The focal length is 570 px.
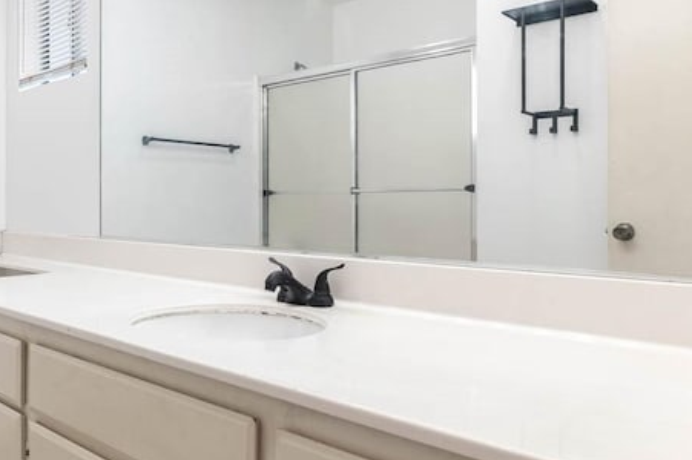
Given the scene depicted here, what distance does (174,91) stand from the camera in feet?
6.62

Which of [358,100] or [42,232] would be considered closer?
[358,100]

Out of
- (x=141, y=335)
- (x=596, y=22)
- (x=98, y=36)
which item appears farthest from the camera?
(x=98, y=36)

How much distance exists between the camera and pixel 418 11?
1499 mm

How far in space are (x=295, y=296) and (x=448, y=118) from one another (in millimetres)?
589

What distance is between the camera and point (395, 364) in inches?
33.4

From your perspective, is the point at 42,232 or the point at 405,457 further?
the point at 42,232

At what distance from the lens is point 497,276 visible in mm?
1150

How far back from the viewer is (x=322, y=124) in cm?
176

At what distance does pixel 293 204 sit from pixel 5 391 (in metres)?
0.91

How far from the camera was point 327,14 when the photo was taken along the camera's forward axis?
5.58 feet

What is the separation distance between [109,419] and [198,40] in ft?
4.65

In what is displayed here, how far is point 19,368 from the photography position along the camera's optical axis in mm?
1189

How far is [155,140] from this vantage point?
6.70ft

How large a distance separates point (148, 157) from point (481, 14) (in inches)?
50.7

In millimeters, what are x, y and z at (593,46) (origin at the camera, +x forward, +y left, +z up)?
(1173, -490, 368)

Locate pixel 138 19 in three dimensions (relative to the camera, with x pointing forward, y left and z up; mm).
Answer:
(2023, 777, 791)

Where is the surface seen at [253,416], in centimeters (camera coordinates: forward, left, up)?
(80, 13, -26)

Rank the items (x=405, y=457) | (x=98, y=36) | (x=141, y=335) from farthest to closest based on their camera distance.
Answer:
(x=98, y=36)
(x=141, y=335)
(x=405, y=457)

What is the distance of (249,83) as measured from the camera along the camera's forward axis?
6.14ft

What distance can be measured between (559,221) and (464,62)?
468mm

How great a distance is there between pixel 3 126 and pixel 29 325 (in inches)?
68.3

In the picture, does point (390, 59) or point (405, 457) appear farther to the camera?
point (390, 59)
